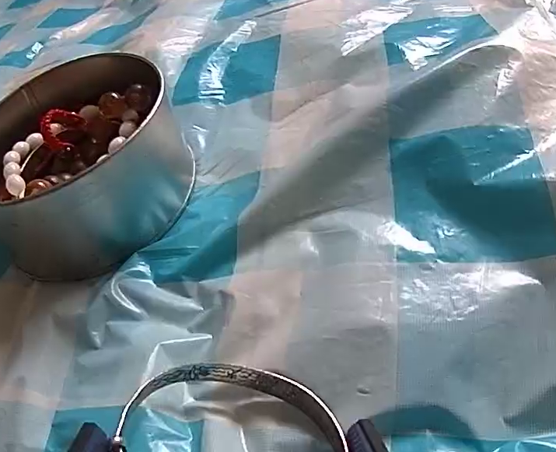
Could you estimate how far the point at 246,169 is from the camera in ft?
0.659

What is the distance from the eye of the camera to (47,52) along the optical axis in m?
0.338

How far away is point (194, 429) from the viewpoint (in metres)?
0.122

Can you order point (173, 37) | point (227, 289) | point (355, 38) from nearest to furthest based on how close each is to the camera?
1. point (227, 289)
2. point (355, 38)
3. point (173, 37)

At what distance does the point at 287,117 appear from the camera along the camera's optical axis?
0.216 meters

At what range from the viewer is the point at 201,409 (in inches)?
4.98

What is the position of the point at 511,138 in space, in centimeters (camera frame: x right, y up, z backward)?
(8.6, 3.5, -16.1)

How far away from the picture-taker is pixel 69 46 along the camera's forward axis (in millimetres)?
334

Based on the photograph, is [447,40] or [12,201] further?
[447,40]

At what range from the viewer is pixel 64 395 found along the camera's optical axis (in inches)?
5.43

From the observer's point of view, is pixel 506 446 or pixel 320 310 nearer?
pixel 506 446

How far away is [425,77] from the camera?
18.9 cm

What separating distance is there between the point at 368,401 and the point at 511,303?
0.180ft

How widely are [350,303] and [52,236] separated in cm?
11.0

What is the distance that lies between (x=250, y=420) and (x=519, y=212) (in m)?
0.108

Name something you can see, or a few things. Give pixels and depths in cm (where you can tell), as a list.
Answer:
- silver bangle (225, 375)
- tin (85, 228): 16.7 cm
- blue-and-white checked plastic sheet (496, 198): 15.2 cm

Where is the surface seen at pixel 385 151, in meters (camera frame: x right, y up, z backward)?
(0.041, 0.029, -0.180)

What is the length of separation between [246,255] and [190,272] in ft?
0.070
